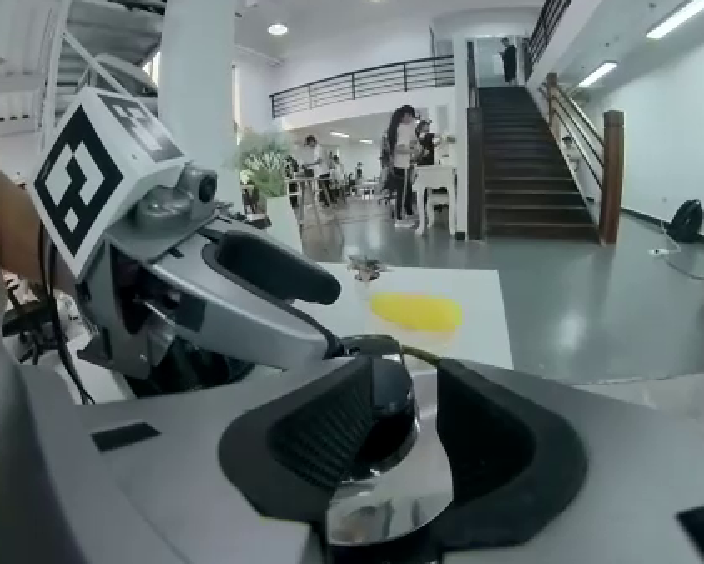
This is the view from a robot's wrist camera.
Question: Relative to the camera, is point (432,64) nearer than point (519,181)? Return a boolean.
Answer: false

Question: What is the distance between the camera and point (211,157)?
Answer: 0.93 metres

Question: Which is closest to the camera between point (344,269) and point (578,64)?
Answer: point (344,269)

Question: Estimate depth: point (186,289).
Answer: 0.12 metres

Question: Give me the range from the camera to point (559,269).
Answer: 1.48 metres

